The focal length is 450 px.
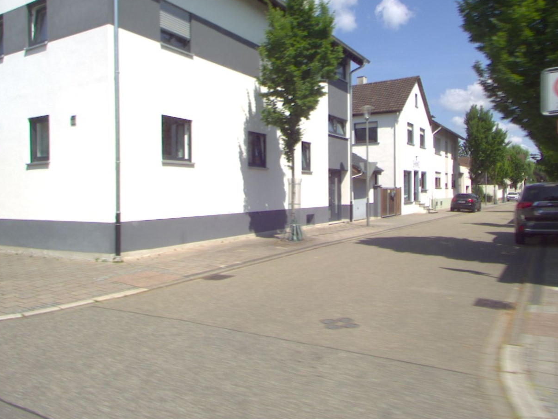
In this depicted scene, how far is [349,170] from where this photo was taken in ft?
72.0

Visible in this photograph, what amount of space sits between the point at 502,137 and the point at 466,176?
7753mm

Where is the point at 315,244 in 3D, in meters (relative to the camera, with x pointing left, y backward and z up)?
(-1.05, -13.22, -0.97)

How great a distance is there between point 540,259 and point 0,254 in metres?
13.2

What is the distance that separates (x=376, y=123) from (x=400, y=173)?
364cm

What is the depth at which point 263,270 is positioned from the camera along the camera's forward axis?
367 inches

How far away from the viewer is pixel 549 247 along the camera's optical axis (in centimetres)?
1210

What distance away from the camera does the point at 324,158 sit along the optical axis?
63.7ft

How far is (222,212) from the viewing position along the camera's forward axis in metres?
13.5

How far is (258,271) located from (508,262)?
5280mm

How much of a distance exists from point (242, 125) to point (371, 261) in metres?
6.61

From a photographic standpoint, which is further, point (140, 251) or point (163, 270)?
point (140, 251)

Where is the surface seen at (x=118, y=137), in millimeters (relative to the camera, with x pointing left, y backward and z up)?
(3580, -9993, 1539)

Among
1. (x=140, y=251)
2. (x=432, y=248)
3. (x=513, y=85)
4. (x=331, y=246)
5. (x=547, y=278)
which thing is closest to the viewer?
(x=547, y=278)

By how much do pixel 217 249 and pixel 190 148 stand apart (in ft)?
9.10

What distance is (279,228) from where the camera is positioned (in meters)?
16.3

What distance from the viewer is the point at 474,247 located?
1228 centimetres

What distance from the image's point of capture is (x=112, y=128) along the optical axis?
33.0 feet

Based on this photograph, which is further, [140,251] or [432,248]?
[432,248]

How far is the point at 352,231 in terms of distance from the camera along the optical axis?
17162mm

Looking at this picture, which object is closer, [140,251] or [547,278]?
[547,278]

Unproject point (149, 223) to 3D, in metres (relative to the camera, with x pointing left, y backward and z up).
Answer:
(3.16, -11.02, -0.33)

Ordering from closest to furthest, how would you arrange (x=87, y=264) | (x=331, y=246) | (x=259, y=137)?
(x=87, y=264) → (x=331, y=246) → (x=259, y=137)
